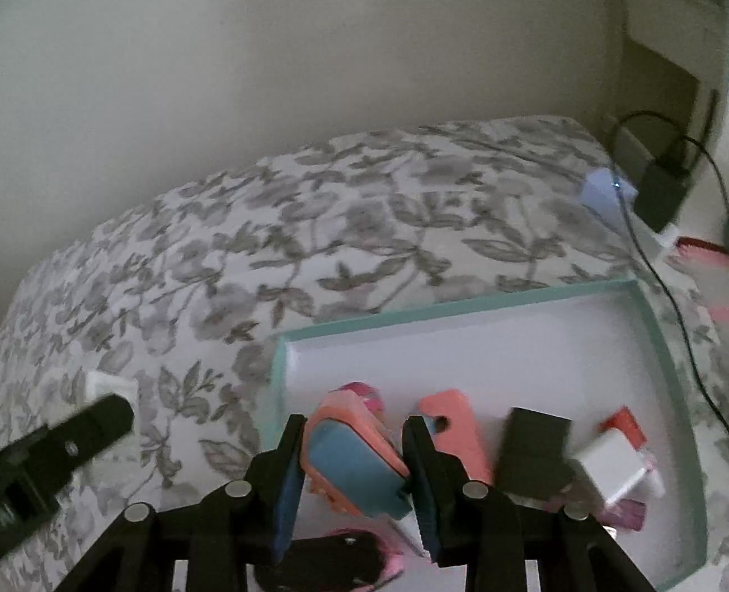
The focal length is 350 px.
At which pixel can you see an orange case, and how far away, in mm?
(455, 432), 195 mm

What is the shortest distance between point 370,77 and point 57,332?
2.085 ft

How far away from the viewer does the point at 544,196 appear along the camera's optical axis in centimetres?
32.9

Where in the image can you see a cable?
(687, 342)

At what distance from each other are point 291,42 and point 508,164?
1.120ft

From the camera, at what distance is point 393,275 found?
0.30 metres

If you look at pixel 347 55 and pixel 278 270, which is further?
pixel 347 55

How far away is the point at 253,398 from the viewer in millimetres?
263

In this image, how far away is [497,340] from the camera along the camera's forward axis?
24.6 cm

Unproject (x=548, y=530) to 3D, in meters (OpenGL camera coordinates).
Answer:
(0.045, -0.054, -0.059)

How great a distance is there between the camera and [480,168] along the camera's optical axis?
37.1 centimetres

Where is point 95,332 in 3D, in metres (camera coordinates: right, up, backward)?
(-0.357, -0.037, -0.354)

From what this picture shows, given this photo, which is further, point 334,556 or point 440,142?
point 440,142

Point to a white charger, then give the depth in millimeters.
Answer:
(609, 466), 150 millimeters

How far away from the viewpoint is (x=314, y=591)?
13.7 cm

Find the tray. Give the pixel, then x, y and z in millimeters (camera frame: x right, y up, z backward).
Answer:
(458,309), at (69, -9, -245)

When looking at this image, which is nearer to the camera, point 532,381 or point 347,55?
point 532,381

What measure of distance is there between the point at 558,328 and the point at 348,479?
21.9 cm

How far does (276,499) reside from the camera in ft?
0.23

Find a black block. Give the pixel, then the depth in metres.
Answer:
[536,452], 0.169 metres

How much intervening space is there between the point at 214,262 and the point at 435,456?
1.130ft

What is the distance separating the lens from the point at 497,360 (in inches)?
9.31
